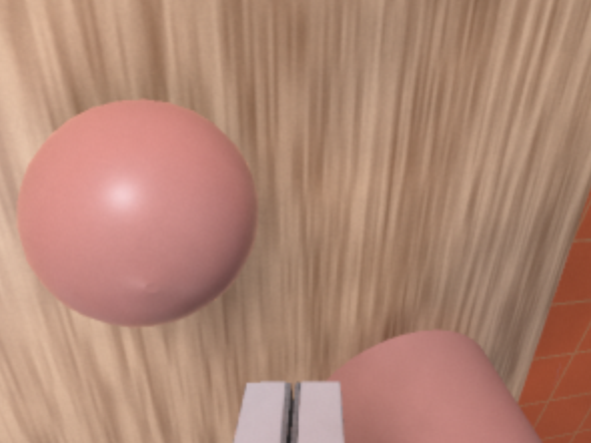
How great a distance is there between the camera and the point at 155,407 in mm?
173

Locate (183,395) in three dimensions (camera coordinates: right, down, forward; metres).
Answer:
(-0.030, 0.048, 0.173)

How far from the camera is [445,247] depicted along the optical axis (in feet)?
0.539

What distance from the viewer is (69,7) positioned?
0.347ft

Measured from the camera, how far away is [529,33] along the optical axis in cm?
13.0

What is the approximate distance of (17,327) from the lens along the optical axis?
0.144m

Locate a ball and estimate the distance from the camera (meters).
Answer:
(137, 213), 0.091 meters

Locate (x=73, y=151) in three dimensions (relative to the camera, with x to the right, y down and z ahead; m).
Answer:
(-0.033, -0.011, 0.094)

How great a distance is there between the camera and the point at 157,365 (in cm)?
16.3

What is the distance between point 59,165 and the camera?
0.308 ft

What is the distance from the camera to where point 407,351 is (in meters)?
0.177
